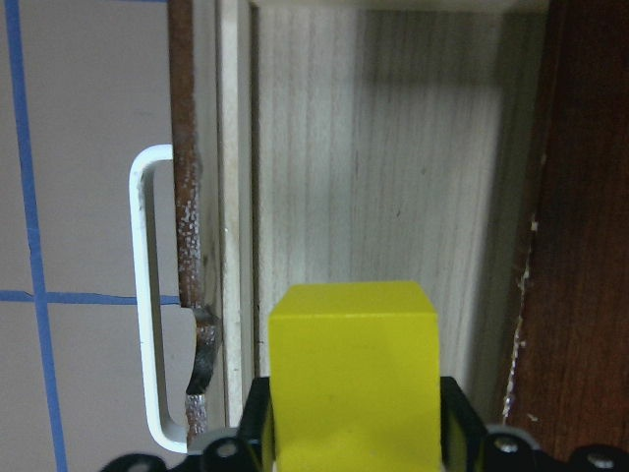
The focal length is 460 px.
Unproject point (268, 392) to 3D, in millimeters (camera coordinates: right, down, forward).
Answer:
(-15, 49, 144)

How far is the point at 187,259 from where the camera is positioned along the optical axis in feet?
0.600

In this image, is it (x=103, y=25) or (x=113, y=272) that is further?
(x=113, y=272)

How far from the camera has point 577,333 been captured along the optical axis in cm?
17.2

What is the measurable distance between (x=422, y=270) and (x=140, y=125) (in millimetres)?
245

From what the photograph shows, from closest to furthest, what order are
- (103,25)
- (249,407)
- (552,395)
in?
(249,407)
(552,395)
(103,25)

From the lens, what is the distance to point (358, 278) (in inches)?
10.13

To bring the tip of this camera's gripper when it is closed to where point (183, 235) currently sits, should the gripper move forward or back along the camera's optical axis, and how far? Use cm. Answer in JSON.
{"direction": "forward", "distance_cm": 2.0}

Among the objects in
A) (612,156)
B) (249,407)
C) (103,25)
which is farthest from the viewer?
(103,25)

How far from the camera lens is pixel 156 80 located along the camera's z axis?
0.348 meters

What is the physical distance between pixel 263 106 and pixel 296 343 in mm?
143

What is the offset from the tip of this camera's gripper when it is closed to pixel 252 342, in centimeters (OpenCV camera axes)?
(-4.9, 0.2, 9.6)

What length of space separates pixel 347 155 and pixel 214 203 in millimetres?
78

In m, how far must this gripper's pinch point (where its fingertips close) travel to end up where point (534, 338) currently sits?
0.073

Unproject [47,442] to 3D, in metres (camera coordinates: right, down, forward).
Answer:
(-0.251, 0.190, 0.422)

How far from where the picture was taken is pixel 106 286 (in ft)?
1.269

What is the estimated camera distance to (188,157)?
174 millimetres

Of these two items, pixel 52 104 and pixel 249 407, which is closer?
pixel 249 407

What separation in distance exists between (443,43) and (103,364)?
0.372m

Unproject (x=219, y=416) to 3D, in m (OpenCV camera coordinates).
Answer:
(-0.048, 0.087, 0.223)

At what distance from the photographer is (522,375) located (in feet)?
0.574

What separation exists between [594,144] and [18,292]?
426 mm

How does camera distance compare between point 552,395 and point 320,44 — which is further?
point 320,44

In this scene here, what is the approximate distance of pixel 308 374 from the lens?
0.436 feet

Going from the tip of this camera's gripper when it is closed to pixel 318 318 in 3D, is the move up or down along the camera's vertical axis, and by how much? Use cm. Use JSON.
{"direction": "up", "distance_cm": 3.4}

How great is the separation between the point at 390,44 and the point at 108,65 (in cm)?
22.9

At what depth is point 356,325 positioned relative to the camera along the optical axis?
0.130 m
